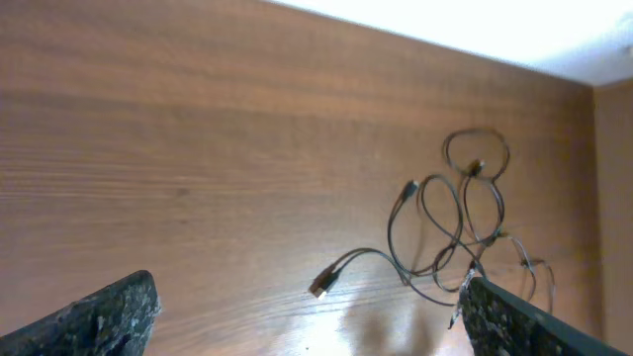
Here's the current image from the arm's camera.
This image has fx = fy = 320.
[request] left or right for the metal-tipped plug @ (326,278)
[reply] Right
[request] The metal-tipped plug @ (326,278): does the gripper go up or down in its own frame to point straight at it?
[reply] Down
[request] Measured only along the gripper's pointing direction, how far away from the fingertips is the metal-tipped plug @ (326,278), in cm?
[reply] 26.3 cm
